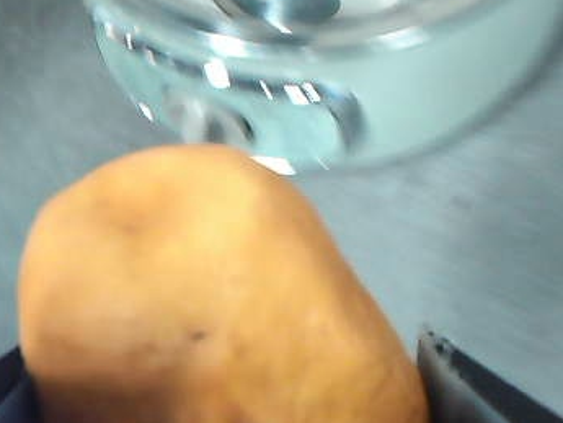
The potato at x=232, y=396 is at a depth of 0.09 meters.
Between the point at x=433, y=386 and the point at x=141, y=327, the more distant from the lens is the point at x=433, y=386.
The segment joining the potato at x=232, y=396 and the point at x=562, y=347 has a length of 0.30 meters.
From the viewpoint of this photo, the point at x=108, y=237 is 0.10 meters away.
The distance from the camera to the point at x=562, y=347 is 0.35 meters.
